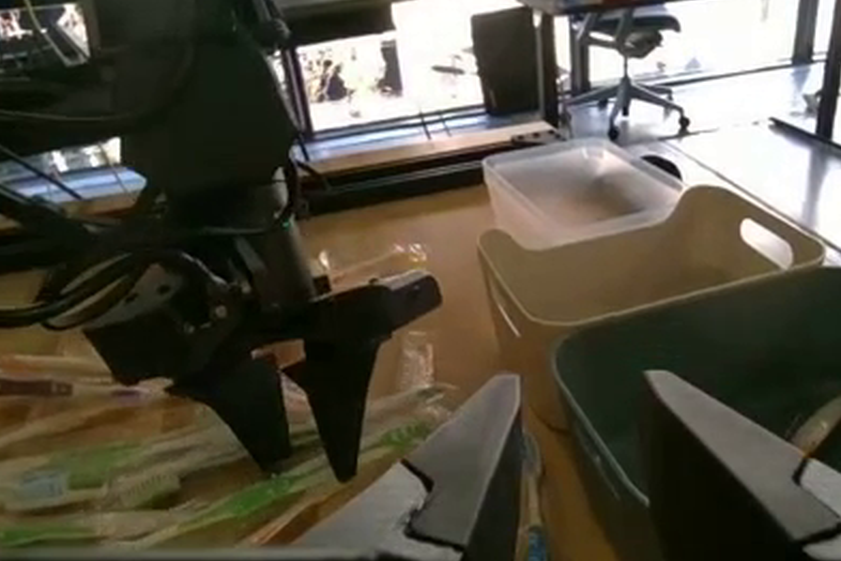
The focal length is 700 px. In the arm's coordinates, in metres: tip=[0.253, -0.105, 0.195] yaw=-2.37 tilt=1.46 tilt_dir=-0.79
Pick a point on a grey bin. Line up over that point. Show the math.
Grey bin: at (833, 375)
Where the gripper would land: below the picture
Offset right in the picture ≈ 0.160 m
Offset up in the picture ≈ 0.258 m
Picture right, in the arm's axes = (cos(yaw), sin(yaw)) = (cos(-2.37), sin(-2.37)) = (-0.717, -0.697)
Picture up, in the arm's axes = (-sin(yaw), cos(yaw)) = (0.697, -0.717)
Move = offset right * picture right + offset up * picture up = 0.160 * (-0.717, -0.697) + 0.258 * (0.697, -0.717) = (0.065, -0.297) m
Target = tip + move = (0.253, -0.105) + (0.065, -0.297) = (0.318, -0.402) m
Distance to move = sqrt(0.065^2 + (-0.297)^2) = 0.304 m
Lined up already (within 0.02 m)? 0.304 >= 0.02, so no
